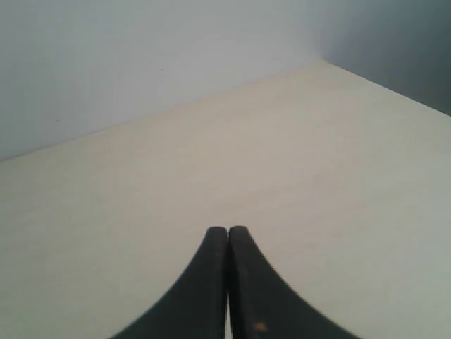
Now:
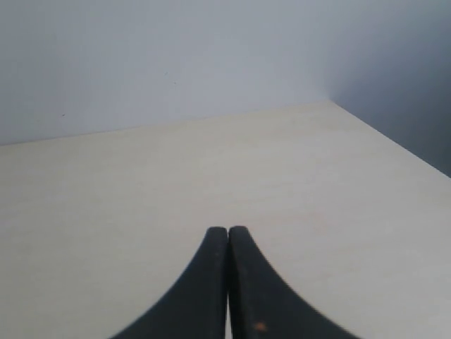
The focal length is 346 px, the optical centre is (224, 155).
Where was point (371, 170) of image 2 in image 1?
[373, 124]
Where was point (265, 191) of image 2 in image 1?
[267, 162]
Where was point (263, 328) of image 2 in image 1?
on the gripper
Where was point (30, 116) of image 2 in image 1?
[26, 126]
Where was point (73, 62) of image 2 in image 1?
[57, 66]
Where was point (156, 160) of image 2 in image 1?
[156, 150]
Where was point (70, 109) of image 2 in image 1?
[63, 113]
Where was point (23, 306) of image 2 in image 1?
[46, 310]
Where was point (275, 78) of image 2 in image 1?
[264, 47]
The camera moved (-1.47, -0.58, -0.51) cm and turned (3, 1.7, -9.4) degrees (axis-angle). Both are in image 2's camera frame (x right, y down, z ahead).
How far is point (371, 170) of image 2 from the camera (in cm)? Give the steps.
Match in image 1: (373, 124)
Lens distortion: small
With the camera's turn undone = (373, 124) rotated by (-3, -1.7, 9.4) degrees = (362, 166)
Parallax in x = 362 - 371 = -9 px, too small to triangulate
Depth ≈ 50.3 cm
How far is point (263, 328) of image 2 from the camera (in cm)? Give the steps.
Match in image 1: it moves with the camera, so can't triangulate
Depth ≈ 6.3 cm
